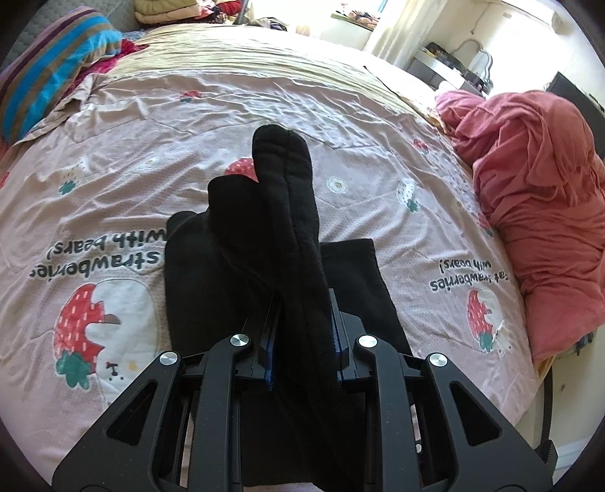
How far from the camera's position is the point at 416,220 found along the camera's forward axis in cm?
36.7

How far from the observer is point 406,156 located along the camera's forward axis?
18.22 inches

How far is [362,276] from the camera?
26.5 cm

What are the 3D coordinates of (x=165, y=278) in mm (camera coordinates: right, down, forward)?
(-136, 37, 203)

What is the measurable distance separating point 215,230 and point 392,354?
0.116 metres

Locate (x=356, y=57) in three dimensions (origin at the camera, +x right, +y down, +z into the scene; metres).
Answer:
(0.313, -1.051, 0.997)

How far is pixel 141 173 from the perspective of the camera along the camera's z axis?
0.251 m

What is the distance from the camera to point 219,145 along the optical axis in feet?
1.069

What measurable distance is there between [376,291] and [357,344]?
0.637ft

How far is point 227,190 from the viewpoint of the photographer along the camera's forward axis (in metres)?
0.137

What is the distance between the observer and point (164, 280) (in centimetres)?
20.4

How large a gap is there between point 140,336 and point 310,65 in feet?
2.932

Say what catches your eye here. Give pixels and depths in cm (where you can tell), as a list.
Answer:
- black sock (287,212): 10.8 cm
- striped pillow (49,75)
- pink strawberry-print cover (151,170): 25.8 cm

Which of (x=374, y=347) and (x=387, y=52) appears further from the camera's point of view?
(x=387, y=52)

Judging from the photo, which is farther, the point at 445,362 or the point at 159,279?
the point at 159,279

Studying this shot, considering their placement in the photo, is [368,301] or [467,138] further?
[467,138]

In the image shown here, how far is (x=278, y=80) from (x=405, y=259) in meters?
0.493

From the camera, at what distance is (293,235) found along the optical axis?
10.4cm
